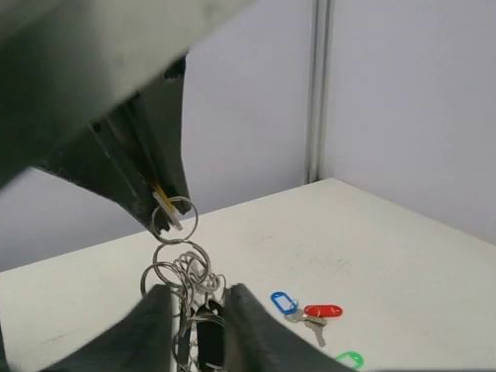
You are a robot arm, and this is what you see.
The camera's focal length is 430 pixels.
the loose keys at [306, 312] sideways distance from gripper: Right by 132 millimetres
the loose keys at [306, 312] offset from the fingertips along pointing direction: 187 millimetres
